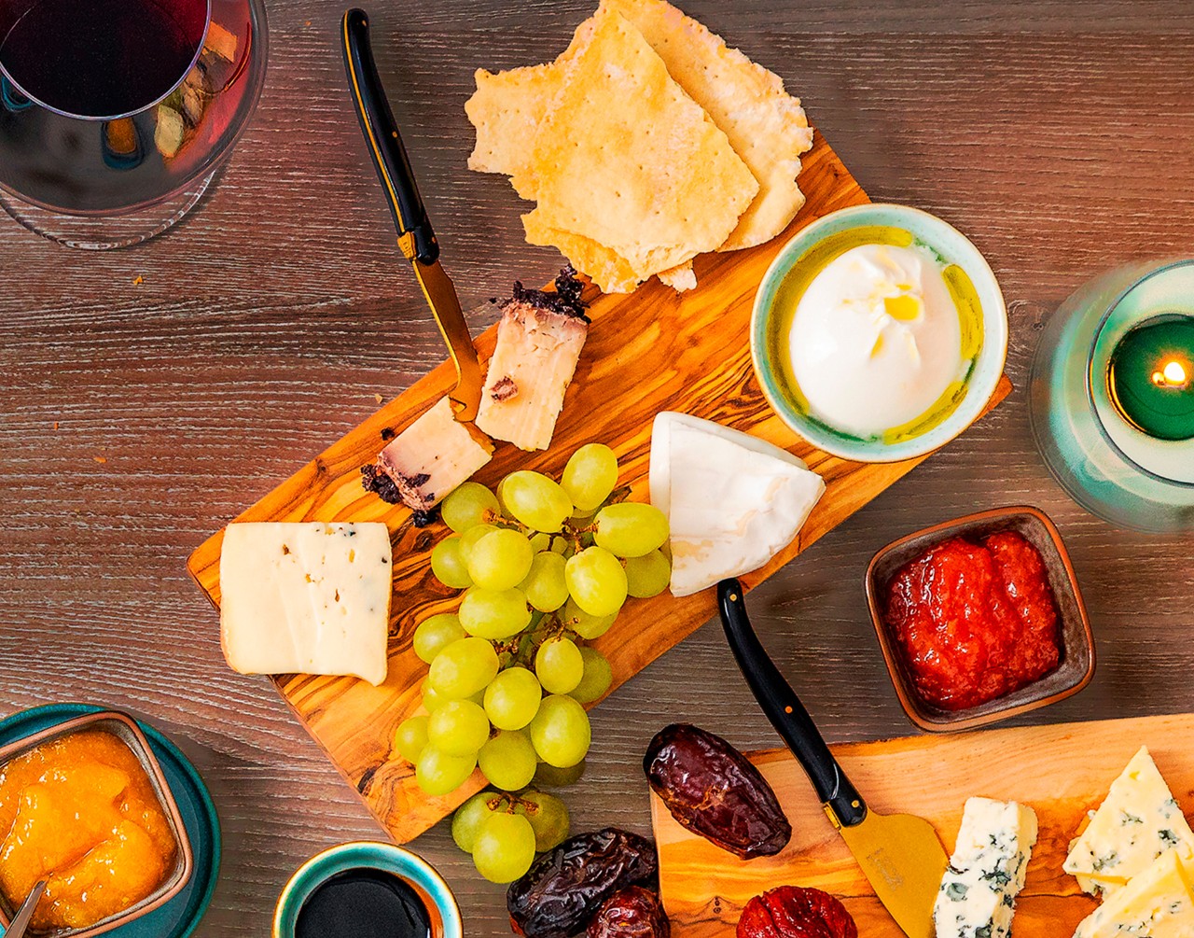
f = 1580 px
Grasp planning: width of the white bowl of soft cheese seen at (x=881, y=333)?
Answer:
3.5in
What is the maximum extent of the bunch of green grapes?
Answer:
5.9in
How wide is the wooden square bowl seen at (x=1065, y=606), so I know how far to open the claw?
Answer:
3.4in
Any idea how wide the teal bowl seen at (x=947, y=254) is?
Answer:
3.5in
